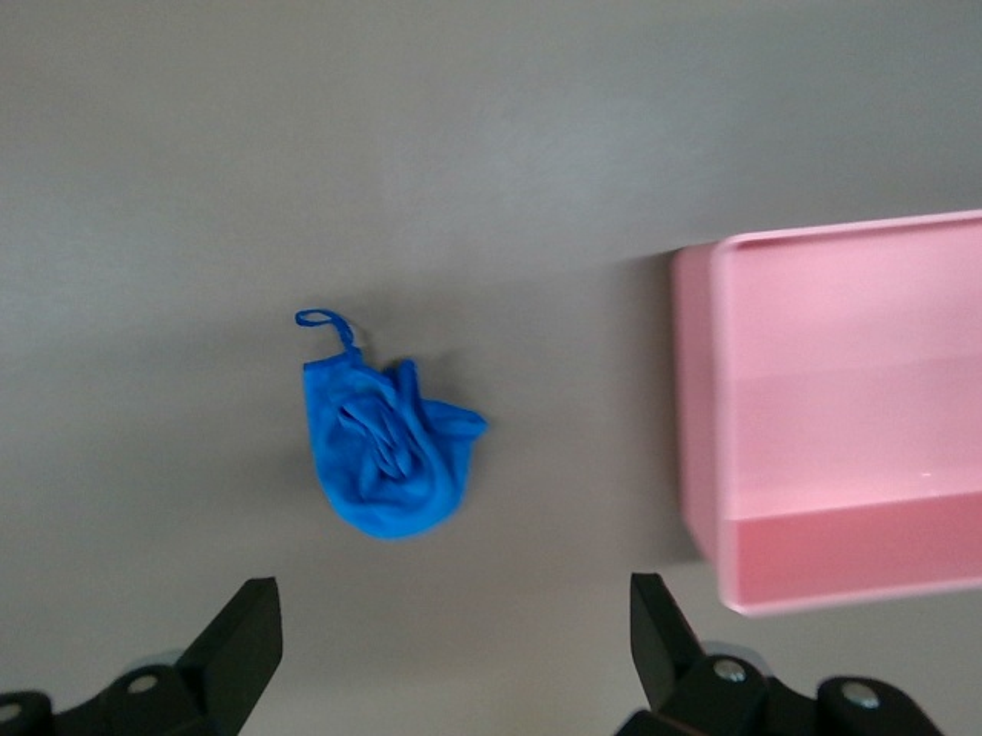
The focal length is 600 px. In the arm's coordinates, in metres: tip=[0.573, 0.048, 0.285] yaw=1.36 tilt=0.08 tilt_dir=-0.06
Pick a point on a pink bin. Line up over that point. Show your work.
Pink bin: at (830, 341)
Spot straight below the gripper: (471, 376)
Error right in the image ≈ 0.267 m
Error up in the image ≈ 0.021 m
Image right, in the arm's axes = (cos(yaw), sin(yaw)) = (cos(1.36), sin(1.36)) = (0.209, 0.978)
Image up, in the arm's axes = (-sin(yaw), cos(yaw)) = (-0.978, 0.209)
Move = error right × image right + error up × image up = 0.267 × (0.209, 0.978) + 0.021 × (-0.978, 0.209) = (0.035, 0.266) m
Goal = tip + move = (0.573, 0.048) + (0.035, 0.266) = (0.608, 0.314) m
Length of the move = √(0.035² + 0.266²) = 0.268 m
Lined up to begin with (within 0.02 m)? 0.268 ≥ 0.02, so no
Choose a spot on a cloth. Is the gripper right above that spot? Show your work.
Cloth: at (390, 448)
Spot straight below the gripper: (471, 376)
Error right in the image ≈ -0.055 m
Error up in the image ≈ -0.043 m
Image right, in the arm's axes = (cos(yaw), sin(yaw)) = (cos(1.36), sin(1.36)) = (0.209, 0.978)
Image up, in the arm's axes = (-sin(yaw), cos(yaw)) = (-0.978, 0.209)
Move = error right × image right + error up × image up = -0.055 × (0.209, 0.978) + (-0.043) × (-0.978, 0.209) = (0.031, -0.063) m
Goal = tip + move = (0.573, 0.048) + (0.031, -0.063) = (0.604, -0.015) m
Length of the move = √(0.031² + (-0.063)²) = 0.070 m
Lined up (within 0.02 m)? 0.070 ≥ 0.02, so no
